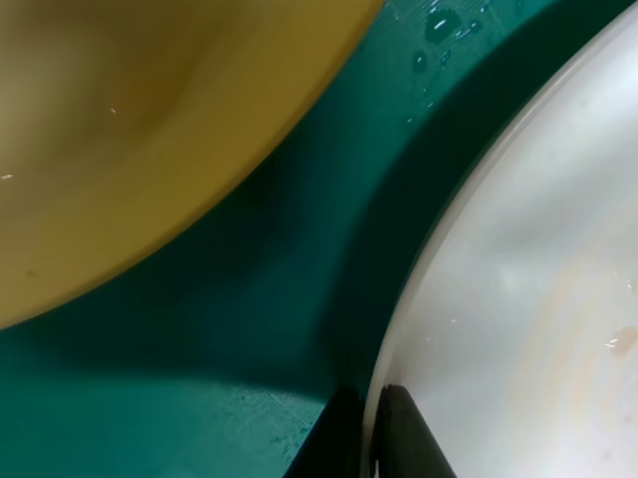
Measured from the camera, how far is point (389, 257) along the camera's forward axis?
8.8cm

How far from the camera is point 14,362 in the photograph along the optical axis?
91 millimetres

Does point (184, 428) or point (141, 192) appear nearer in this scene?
point (141, 192)

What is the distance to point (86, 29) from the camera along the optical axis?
7.3 cm

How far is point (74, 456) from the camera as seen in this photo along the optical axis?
9.8cm

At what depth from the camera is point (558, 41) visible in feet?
0.252

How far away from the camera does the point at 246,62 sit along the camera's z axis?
73 millimetres

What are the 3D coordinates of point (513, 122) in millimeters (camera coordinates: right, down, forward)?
(34, -20, 81)

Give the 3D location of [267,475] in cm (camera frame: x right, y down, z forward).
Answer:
(-1.0, 4.9, 10.3)

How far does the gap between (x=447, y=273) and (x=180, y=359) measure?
2.05 inches

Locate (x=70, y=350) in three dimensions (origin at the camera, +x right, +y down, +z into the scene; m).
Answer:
(-0.044, 0.020, 0.091)

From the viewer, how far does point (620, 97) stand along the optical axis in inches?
3.19

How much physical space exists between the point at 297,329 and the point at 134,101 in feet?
0.152

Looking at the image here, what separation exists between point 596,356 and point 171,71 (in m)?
0.099

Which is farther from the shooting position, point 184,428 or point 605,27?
point 184,428

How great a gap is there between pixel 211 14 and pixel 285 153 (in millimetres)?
23

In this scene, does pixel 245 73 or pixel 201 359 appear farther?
pixel 201 359

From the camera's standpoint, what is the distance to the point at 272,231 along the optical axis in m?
0.086

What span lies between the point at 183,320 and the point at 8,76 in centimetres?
4.6

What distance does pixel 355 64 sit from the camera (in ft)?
0.256
